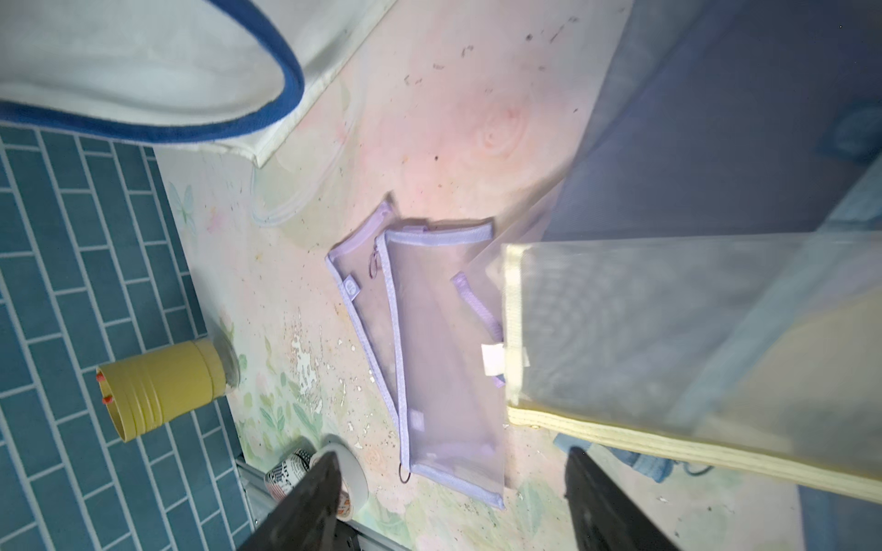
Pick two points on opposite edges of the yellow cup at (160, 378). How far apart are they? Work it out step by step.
True size ≈ 10.4 cm
Edges: (149, 352), (178, 415)
Apparent size = √((178 − 149)² + (415 − 352)²) = 69 px
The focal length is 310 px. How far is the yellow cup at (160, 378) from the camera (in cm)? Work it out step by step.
Depth = focal length × true size ÷ apparent size = 310 × 10.4 ÷ 69 = 46.7 cm
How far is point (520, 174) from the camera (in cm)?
21.5
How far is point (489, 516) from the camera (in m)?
0.29
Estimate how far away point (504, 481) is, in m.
0.28
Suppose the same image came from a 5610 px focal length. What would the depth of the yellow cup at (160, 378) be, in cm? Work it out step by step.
Depth = focal length × true size ÷ apparent size = 5610 × 10.4 ÷ 69 = 845.6 cm
